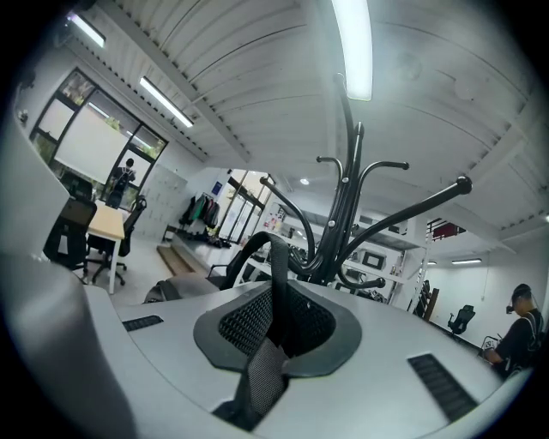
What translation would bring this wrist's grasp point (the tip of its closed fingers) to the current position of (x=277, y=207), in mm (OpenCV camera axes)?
(-38, -228, 1639)

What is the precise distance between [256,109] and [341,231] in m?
1.963

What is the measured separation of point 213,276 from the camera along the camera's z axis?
177.7 centimetres

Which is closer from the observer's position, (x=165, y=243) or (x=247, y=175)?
(x=165, y=243)

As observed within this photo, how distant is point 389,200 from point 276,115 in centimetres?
215.7

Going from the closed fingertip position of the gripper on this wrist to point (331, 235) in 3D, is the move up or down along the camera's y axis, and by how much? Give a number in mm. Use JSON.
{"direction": "up", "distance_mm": 28}

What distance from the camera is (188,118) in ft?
4.903

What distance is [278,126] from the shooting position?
1604 millimetres

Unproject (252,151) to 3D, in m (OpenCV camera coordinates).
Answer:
(-0.584, -1.424, 2.470)

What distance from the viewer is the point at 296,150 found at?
1.965 m

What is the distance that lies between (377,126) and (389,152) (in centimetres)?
39.8

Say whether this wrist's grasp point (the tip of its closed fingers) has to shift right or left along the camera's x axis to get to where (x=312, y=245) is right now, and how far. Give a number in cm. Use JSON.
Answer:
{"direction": "right", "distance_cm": 6.3}

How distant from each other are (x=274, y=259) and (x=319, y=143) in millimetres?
1966

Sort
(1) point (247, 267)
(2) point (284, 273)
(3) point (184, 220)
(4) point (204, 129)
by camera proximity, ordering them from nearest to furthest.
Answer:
(2) point (284, 273)
(1) point (247, 267)
(4) point (204, 129)
(3) point (184, 220)

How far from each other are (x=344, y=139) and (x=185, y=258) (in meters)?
3.429

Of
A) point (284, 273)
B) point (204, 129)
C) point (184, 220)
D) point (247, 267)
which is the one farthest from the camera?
point (184, 220)

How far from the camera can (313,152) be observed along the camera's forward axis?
6.061 feet

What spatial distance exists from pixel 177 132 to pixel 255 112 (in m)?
2.600

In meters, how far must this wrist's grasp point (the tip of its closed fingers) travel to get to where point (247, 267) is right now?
1.669

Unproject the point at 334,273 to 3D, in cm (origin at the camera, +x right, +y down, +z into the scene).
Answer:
(8.6, 8.8, 19.3)

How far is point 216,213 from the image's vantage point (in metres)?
3.925

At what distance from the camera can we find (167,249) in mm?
2320

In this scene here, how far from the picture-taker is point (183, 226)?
10.848 ft

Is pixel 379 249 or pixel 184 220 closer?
pixel 379 249

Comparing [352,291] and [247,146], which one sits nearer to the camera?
[352,291]

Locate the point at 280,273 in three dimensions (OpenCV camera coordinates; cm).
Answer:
(0.0, 4.2, 9.7)

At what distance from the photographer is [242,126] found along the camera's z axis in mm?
1827
